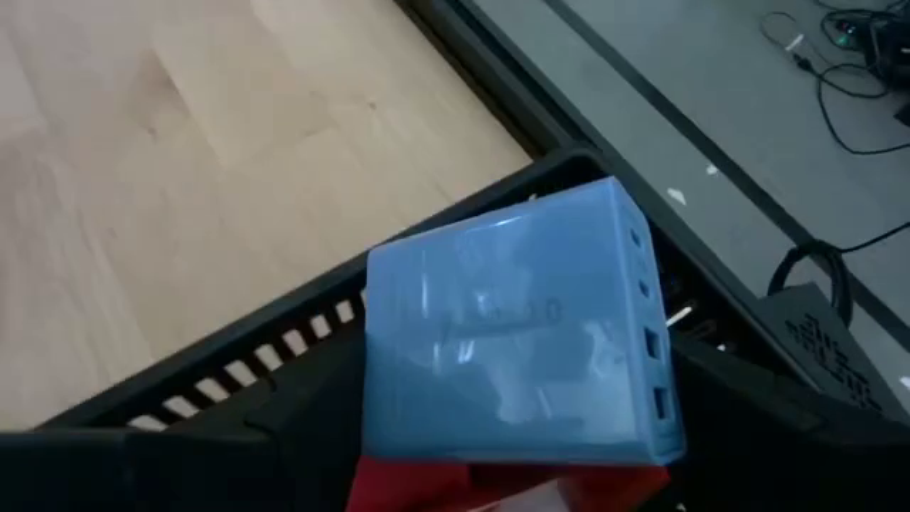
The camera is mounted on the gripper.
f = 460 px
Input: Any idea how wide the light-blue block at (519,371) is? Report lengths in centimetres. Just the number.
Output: 5.8
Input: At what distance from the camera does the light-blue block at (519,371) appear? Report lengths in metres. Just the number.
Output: 0.078
